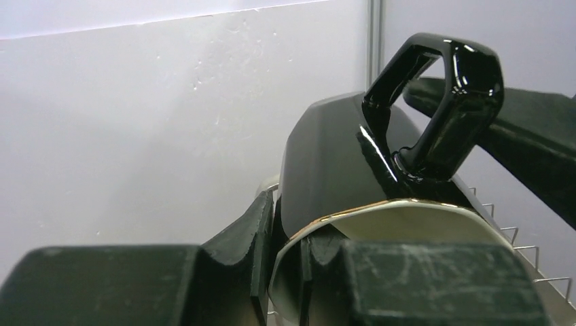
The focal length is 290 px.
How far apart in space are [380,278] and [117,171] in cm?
61.7

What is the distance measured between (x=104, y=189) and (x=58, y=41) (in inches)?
10.12

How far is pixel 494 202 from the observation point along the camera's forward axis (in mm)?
612

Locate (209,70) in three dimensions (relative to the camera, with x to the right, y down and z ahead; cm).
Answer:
(-15.4, -18.7, 57.8)

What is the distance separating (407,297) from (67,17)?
586mm

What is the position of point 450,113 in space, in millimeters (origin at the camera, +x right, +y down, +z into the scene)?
(48, -15, 87)

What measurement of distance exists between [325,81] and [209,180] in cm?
36.4

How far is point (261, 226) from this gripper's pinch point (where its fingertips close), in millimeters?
50

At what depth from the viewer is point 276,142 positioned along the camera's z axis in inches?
28.20

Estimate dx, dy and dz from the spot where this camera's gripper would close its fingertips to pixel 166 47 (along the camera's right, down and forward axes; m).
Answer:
(-0.216, -0.230, 0.378)

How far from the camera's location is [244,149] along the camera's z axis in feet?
2.225

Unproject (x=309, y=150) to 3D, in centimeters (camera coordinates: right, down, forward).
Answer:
(1.0, -0.6, 13.3)

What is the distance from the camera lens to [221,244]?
0.083 meters

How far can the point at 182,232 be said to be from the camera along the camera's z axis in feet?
2.192

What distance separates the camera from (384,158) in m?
0.108

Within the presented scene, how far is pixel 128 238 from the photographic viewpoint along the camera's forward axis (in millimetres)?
605

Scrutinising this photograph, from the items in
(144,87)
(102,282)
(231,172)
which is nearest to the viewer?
(102,282)

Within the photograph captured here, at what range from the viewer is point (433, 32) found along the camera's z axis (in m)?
0.615

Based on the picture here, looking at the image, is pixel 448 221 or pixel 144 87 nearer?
pixel 448 221

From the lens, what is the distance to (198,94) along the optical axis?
58.4 cm

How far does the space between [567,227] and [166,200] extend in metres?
0.761

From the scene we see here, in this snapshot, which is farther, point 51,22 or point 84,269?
point 51,22

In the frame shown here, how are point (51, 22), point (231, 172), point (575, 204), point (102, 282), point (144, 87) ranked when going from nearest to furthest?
point (102, 282), point (575, 204), point (51, 22), point (144, 87), point (231, 172)

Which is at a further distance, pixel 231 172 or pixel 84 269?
pixel 231 172

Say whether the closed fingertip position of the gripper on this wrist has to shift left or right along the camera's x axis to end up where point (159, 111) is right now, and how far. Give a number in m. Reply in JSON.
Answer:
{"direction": "left", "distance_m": 0.242}

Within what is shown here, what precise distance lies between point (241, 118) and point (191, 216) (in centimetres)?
24.9

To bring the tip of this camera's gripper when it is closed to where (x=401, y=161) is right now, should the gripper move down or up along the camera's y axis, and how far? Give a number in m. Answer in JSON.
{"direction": "up", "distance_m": 0.019}
